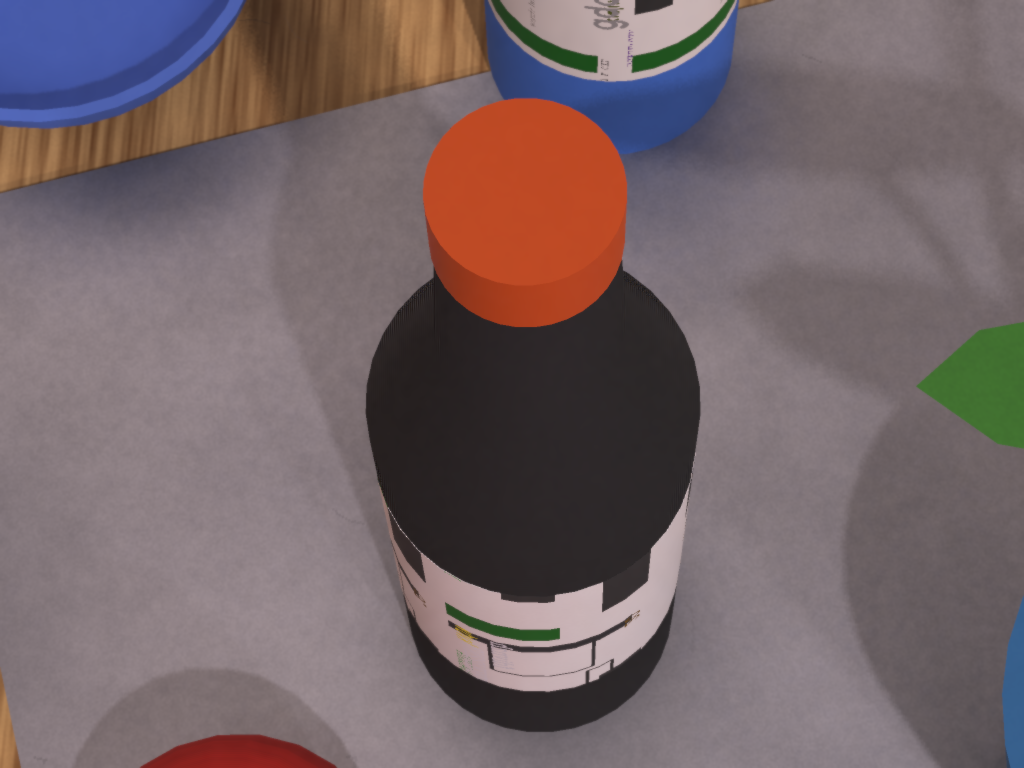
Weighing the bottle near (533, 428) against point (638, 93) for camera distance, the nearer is the bottle near (533, 428).
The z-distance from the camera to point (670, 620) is 59.8 cm.
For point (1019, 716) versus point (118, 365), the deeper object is point (118, 365).
